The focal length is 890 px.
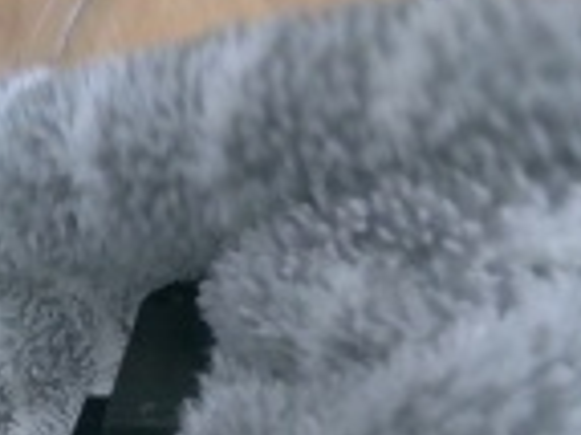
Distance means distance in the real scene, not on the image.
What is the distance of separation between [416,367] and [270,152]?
2.7cm

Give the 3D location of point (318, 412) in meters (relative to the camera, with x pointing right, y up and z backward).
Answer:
(0.002, -0.016, -0.073)

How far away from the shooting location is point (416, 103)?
0.263 ft

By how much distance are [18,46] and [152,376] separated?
13.6 cm

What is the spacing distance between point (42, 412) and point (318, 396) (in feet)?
0.159

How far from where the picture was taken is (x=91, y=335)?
106mm

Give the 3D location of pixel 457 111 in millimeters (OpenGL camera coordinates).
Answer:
(14, 9, -79)

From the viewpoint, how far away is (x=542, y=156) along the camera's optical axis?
3.00 inches

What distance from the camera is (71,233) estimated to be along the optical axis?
100 millimetres

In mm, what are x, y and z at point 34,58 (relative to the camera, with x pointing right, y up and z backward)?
(-57, 35, -199)

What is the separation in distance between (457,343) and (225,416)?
0.069 feet

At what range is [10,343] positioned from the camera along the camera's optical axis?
110 millimetres

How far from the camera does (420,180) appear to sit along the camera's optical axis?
0.262 feet

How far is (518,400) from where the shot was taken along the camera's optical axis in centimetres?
6.6

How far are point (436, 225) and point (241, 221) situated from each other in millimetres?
20

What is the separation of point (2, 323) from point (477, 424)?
0.220ft

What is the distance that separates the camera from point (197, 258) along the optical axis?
9.3cm

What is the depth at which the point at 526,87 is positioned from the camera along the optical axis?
77mm
